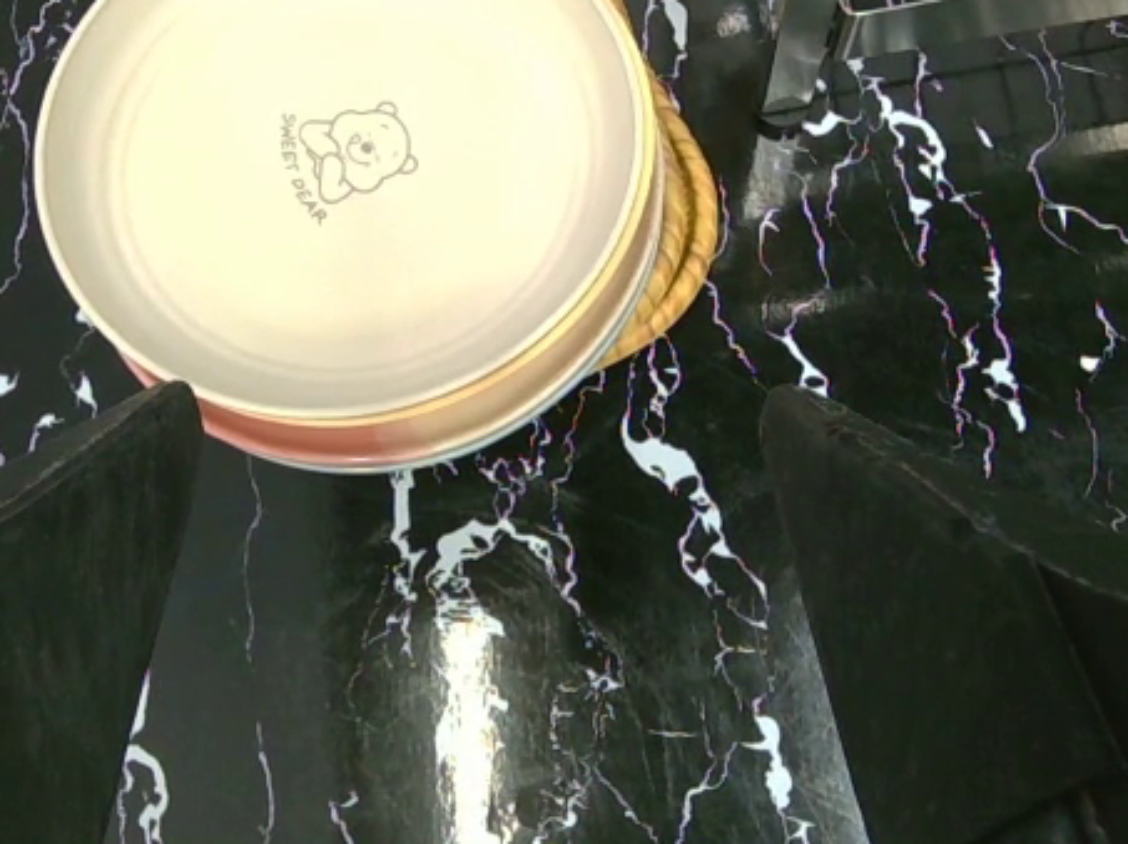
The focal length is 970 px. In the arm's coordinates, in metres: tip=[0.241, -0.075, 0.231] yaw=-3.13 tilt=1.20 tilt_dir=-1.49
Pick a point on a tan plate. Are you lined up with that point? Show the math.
Tan plate: pixel (339, 155)
Where the gripper would land if lowered straight down: (589, 536)
Error right in the picture ~ -0.078 m
Error up in the picture ~ 0.120 m
Picture right, in the arm's axes = (cos(yaw), sin(yaw)) = (cos(-3.13), sin(-3.13)) = (-1.000, -0.012)
Picture up, in the arm's axes = (-sin(yaw), cos(yaw)) = (0.012, -1.000)
Move = error right * picture right + error up * picture up = -0.078 * (-1.000, -0.012) + 0.120 * (0.012, -1.000) = (0.079, -0.119) m
New position = tip + move = (0.241, -0.075) + (0.079, -0.119) = (0.320, -0.194) m
Length of the move = sqrt(0.079**2 + (-0.119)**2) = 0.143 m
Lined up (within 0.02 m)? 0.143 >= 0.02, so no
